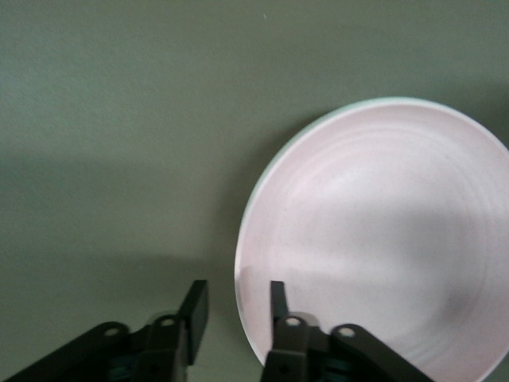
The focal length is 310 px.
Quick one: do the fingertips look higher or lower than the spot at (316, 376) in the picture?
higher
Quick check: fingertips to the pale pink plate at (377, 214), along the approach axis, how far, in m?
0.044 m
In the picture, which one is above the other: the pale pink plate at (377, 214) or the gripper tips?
the pale pink plate at (377, 214)
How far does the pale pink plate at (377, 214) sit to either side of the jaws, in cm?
9.0 cm right
